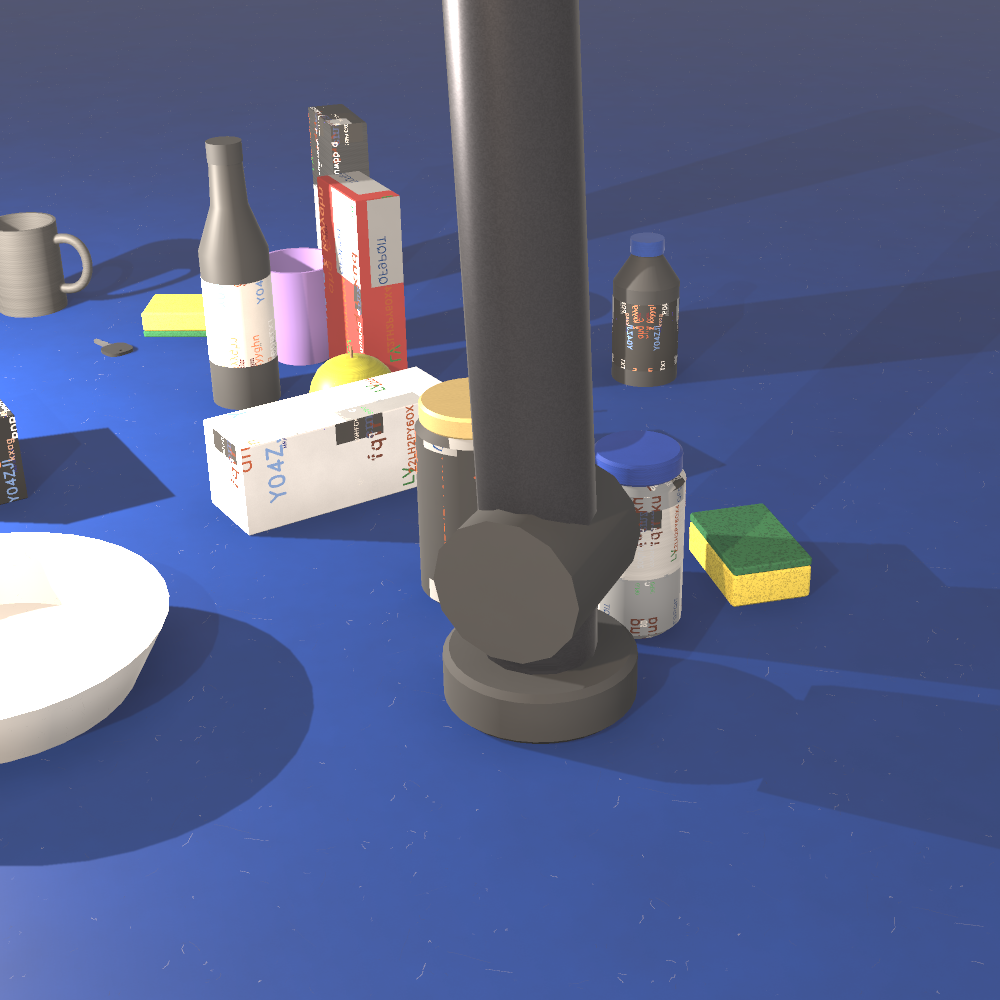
Q: Compare the depth of the mug at pixel (36,265) and the box at pixel (363,268). Which is farther?
A: Comparing the box at pixel (363,268) and the mug at pixel (36,265), the more distant object is the mug.
Q: Is the gap between the camera and the bottle at pixel (645,315) smaller than 3 m? Return a boolean.
A: True
Q: Estimate the camera's range to the sponge at pixel (749,554). I need it in m.
A: The depth of the sponge at pixel (749,554) is 1.10 m.
Q: Is the spot at pixel (280,240) more remote from the camera than the spot at pixel (355,464)? Return a boolean.
A: True
Q: Depth to the spot at pixel (763,477), please. I need it in m.
A: Along the camera's viewing axis, the spot at pixel (763,477) is 1.28 m out.
Q: Work out how far the spot at pixel (498,427) is from the camera's viewpoint. I need it in m.
A: The spot at pixel (498,427) is at a depth of 0.90 m.
